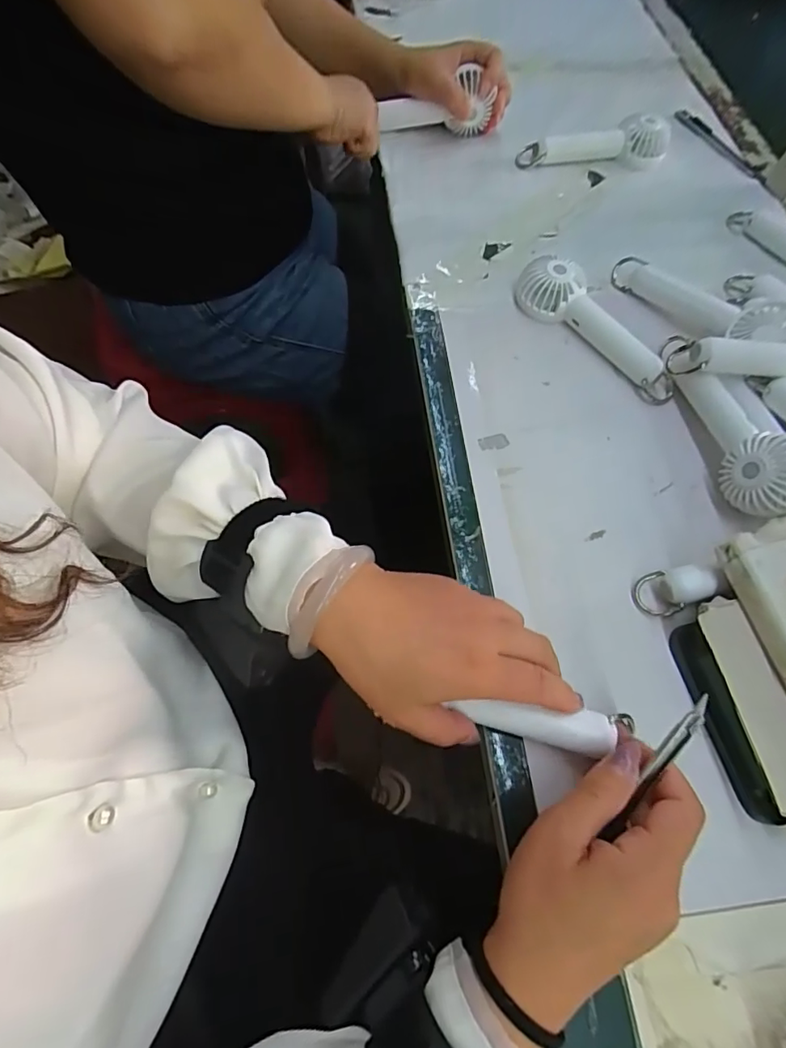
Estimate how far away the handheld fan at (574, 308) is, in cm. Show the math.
Endpoints: (517, 279), (672, 390)
Physical size ≈ 16.3 cm
Apparent size = sqrt((672 - 517)^2 + (390 - 279)^2) = 191 px
Focal length ≈ 510 px
Distance from the camera = focal length * physical size / apparent size = 510 * 16.3 / 191 = 43.5 cm
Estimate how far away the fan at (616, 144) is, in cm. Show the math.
Endpoints: (522, 148), (668, 147)
Physical size ≈ 15.6 cm
Apparent size = sqrt((668 - 522)^2 + (148 - 147)^2) = 146 px
Distance from the camera = focal length * physical size / apparent size = 510 * 15.6 / 146 = 54.5 cm
